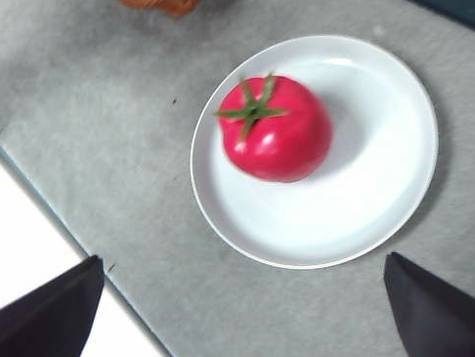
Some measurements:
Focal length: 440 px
- If a claw at its widest opening fit the white plate @ (x=320, y=221) with no room to spare, could it pick up the tomato @ (x=277, y=128)?
- Yes.
- When grasped by the same hand, would the tomato @ (x=277, y=128) stick out further from the fingers than the white plate @ (x=320, y=221)?
- No.
- If a grasp were aimed at the exact centre of this view, on which side of the gripper would the white plate @ (x=320, y=221) be, right or left?
- Right.
